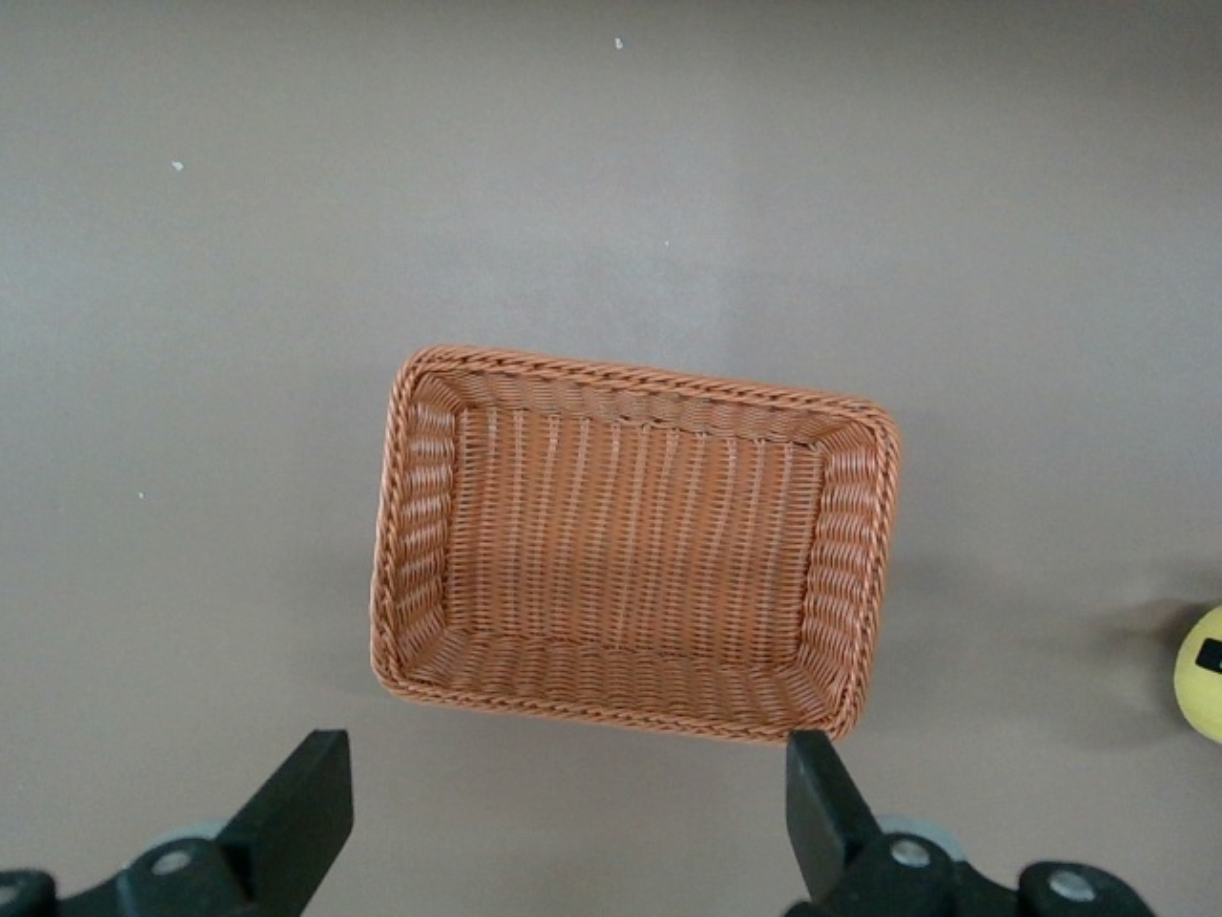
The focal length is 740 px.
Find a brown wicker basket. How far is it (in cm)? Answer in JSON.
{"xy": [631, 545], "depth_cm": 55.8}
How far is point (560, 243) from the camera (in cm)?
54.7
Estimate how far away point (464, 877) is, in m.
0.583
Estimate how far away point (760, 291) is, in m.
0.550
